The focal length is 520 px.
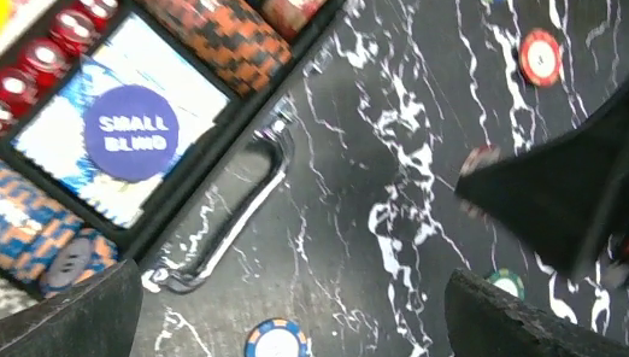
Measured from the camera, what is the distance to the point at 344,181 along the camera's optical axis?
0.344 m

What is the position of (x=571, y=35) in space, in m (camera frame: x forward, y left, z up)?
(0.430, -0.206, 0.114)

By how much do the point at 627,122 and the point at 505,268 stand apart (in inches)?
8.50

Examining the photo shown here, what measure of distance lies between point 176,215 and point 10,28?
0.119m

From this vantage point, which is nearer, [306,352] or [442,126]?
[306,352]

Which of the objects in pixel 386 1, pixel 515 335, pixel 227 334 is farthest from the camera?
pixel 386 1

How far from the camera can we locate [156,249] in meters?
0.260

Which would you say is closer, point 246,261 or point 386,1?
point 246,261

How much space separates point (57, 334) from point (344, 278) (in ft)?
0.847

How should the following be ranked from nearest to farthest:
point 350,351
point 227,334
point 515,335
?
point 515,335 < point 227,334 < point 350,351

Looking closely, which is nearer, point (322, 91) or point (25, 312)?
point (25, 312)

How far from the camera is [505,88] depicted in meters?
0.401

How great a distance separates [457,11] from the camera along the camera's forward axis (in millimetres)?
386

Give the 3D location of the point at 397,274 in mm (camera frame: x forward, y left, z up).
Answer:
(356, -56, -66)

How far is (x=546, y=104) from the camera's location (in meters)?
0.416

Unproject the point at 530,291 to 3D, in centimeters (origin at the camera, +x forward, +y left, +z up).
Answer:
(40.2, -16.7, -8.7)

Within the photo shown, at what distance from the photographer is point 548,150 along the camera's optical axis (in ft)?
0.754

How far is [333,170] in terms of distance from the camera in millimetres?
341

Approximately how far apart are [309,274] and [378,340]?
70mm

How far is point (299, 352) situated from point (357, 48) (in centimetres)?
20.1

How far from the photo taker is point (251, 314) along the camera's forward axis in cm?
31.4

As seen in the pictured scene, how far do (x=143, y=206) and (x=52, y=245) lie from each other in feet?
0.161

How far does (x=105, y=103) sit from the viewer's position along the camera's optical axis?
0.826 ft
